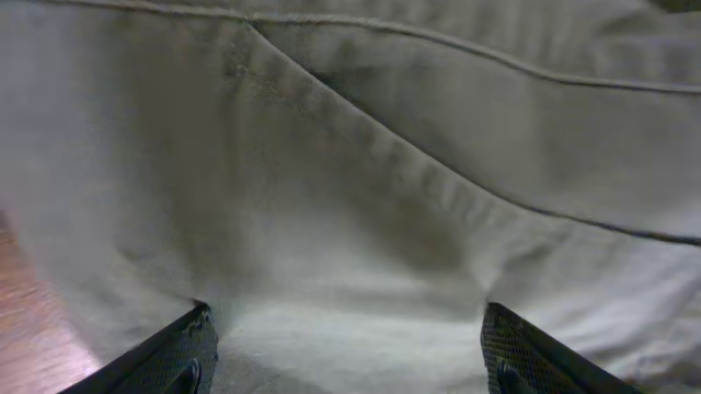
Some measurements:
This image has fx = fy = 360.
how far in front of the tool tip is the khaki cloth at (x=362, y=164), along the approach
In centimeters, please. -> Something like 3 cm.
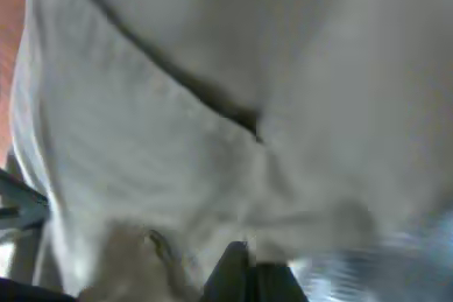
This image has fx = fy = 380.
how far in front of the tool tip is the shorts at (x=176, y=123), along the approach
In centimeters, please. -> Something like 10 cm.
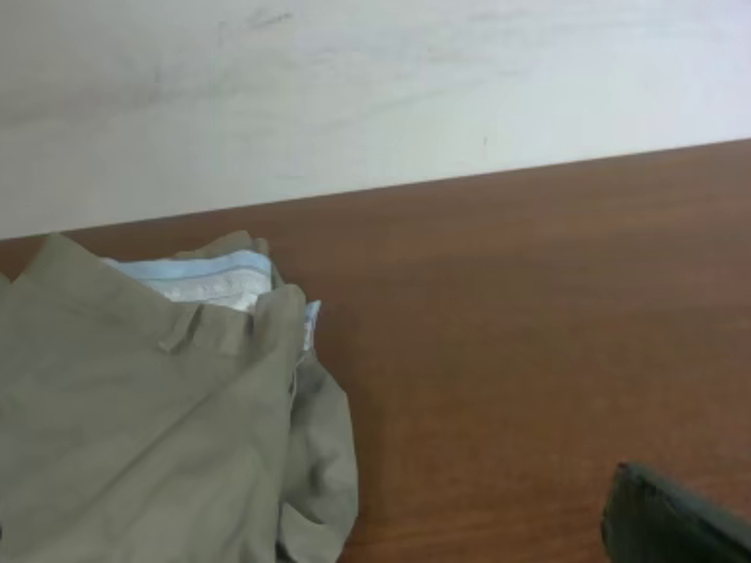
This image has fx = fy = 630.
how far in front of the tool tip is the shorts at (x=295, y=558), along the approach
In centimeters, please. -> Something like 11 cm.
